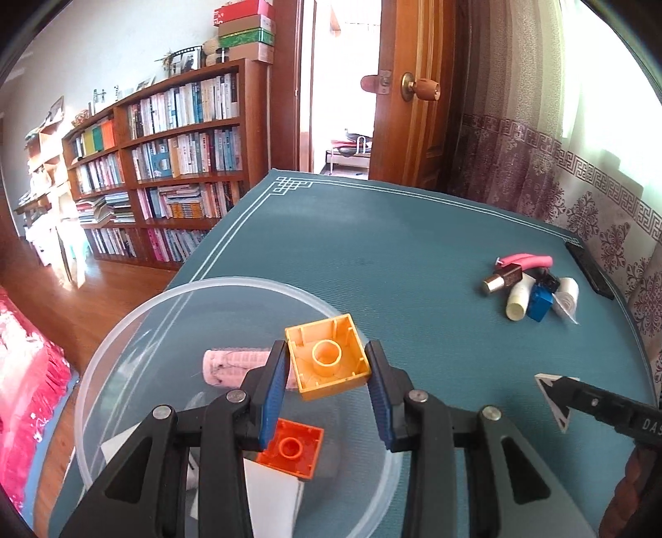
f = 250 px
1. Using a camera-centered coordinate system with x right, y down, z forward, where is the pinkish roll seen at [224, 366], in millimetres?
(-66, 54, 149)
